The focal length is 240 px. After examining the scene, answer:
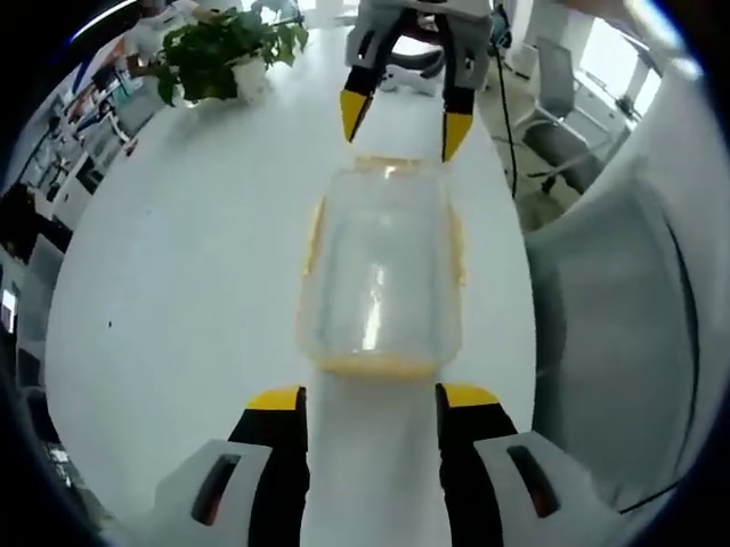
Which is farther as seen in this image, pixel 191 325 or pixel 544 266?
pixel 544 266

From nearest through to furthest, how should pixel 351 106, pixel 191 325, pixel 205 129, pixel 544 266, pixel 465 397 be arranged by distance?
pixel 465 397, pixel 351 106, pixel 191 325, pixel 544 266, pixel 205 129

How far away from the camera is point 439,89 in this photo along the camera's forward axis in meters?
0.419

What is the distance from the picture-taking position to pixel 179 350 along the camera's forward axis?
0.200 meters

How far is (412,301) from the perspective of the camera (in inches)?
9.01

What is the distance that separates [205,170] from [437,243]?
38.6 cm

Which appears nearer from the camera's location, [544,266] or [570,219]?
[570,219]

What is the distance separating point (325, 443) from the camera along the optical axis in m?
0.174

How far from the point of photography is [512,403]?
7.30 inches

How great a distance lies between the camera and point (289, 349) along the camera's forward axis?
209 millimetres

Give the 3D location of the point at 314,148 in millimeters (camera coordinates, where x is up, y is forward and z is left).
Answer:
(187, 319, 86)

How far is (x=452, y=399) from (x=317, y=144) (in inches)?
14.29

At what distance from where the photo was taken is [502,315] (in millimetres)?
223

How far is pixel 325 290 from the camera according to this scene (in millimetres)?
232

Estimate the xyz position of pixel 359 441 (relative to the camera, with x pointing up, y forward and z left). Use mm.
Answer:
(-147, 176, 10)

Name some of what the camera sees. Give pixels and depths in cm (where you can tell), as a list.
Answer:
- potted plant [222, 51]
- white table [183, 296]: 22.5 cm
- clear food container [382, 274]

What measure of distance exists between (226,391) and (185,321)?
0.097 meters

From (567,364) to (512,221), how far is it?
19.0 centimetres
